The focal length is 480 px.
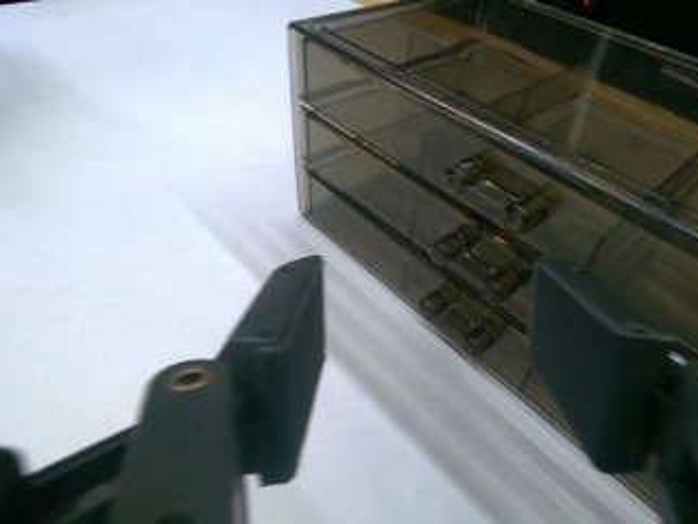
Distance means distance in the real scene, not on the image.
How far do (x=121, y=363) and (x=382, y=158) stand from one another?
0.452ft

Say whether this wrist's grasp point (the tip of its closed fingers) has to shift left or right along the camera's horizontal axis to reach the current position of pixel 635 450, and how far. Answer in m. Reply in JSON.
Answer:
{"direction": "right", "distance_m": 0.028}

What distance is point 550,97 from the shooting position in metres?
0.24

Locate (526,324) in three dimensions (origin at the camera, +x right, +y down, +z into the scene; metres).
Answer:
(0.066, 0.023, 0.171)

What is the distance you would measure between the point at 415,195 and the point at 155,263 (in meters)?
0.14

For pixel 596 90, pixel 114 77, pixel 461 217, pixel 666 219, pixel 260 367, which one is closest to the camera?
pixel 260 367

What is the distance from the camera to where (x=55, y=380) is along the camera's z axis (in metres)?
0.20

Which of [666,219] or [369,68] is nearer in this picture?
[666,219]

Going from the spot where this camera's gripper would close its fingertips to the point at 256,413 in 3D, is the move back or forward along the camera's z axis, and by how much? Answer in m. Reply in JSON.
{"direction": "back", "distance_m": 0.040}

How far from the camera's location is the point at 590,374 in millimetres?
75

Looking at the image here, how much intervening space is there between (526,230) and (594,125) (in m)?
0.14

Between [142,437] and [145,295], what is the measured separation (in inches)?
7.37

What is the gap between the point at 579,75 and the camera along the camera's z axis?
235 mm

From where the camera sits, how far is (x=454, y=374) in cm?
20.1

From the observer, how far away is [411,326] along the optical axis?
21.9 centimetres

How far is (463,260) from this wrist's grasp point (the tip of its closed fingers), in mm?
77

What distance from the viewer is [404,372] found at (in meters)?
0.20

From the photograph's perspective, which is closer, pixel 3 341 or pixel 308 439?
pixel 308 439

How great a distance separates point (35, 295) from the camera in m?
0.23

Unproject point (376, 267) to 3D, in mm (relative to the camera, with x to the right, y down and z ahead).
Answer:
(14, 3, 236)

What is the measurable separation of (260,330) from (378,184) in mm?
141

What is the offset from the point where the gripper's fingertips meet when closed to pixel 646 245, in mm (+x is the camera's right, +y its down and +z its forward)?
(63, -11, 12)

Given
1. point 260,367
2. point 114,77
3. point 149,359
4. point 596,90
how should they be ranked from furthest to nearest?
point 114,77 > point 596,90 > point 149,359 > point 260,367

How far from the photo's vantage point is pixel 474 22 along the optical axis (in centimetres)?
26.0

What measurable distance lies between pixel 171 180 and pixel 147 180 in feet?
0.04

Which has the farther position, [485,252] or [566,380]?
[485,252]

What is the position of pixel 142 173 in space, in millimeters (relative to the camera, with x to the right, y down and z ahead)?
(-124, -54, 298)
